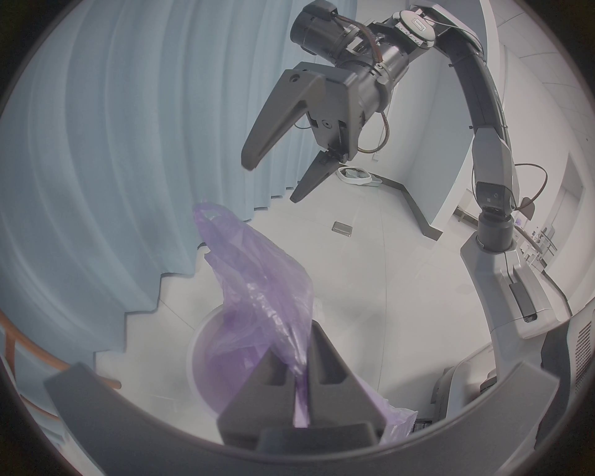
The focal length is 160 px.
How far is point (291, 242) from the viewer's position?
0.778 meters

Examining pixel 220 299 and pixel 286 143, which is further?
pixel 286 143

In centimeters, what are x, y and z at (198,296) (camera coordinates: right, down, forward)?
(-34.6, 20.4, 49.0)

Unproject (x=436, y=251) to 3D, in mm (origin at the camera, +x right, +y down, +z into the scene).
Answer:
(979, 93, 912)

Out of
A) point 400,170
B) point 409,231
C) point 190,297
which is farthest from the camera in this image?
point 400,170

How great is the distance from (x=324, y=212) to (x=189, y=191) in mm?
800

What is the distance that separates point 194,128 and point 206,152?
0.085 metres

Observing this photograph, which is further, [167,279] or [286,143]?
[286,143]

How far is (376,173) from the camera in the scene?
1836mm

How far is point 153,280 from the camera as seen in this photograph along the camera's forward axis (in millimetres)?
408

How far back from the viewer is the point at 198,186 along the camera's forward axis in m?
0.484

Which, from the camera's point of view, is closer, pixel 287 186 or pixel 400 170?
pixel 287 186

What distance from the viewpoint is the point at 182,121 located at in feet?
1.115

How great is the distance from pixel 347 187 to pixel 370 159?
27.09 inches

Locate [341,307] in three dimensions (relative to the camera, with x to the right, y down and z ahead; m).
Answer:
(0.159, 0.251, 0.542)

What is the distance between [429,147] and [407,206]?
0.679 m

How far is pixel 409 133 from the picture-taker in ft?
4.770

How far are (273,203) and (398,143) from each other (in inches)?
68.18

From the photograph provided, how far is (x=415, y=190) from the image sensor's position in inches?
56.05

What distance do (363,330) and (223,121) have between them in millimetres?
881

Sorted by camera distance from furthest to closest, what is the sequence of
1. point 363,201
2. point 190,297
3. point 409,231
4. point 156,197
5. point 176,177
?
point 363,201 → point 409,231 → point 190,297 → point 176,177 → point 156,197

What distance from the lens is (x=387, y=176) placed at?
181.1 cm

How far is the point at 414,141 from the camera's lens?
4.828 feet
